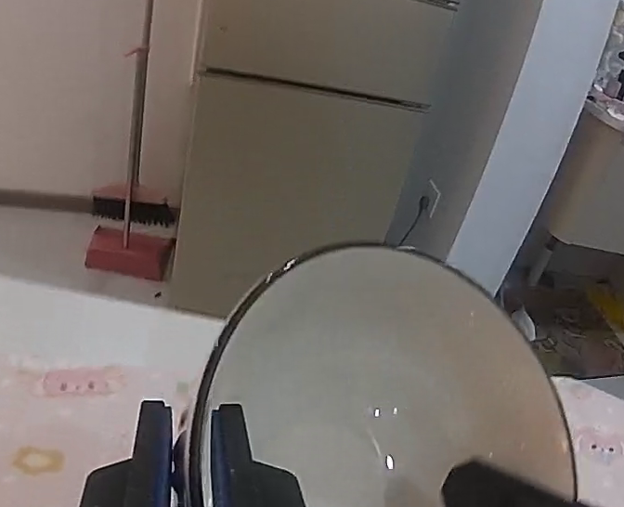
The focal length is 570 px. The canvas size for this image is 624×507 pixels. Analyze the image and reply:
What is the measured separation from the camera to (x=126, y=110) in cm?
156.9

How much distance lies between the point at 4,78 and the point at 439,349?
5.507ft

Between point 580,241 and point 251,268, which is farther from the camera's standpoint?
point 580,241

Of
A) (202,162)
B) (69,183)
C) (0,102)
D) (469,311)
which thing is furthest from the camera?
(69,183)

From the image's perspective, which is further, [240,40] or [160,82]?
[160,82]

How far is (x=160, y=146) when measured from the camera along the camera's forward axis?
1.475m

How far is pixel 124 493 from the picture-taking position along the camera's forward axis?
8.5 cm

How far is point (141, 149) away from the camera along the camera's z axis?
1.469 m

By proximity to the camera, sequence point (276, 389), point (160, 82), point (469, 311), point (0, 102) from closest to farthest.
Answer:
point (276, 389), point (469, 311), point (160, 82), point (0, 102)

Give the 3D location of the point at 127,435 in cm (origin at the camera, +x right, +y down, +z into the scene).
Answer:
(-12.8, 13.1, 37.8)

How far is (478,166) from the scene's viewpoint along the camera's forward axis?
150.4 centimetres

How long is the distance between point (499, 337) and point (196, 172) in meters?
1.149

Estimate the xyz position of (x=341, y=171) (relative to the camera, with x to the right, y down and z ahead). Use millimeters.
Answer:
(71, -189, 1315)

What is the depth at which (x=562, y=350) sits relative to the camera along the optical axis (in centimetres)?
192.4

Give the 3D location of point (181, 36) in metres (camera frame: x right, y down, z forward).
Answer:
(-0.302, -0.536, 1.307)

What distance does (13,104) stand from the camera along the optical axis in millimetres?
1503

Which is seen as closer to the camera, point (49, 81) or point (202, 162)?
point (202, 162)

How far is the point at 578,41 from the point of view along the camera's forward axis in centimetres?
128.9

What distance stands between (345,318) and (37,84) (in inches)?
64.11

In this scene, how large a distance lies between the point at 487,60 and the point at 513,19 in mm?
155

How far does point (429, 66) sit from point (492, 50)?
1.221 ft

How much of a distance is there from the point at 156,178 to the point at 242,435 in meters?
1.504

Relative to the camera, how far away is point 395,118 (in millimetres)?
1256
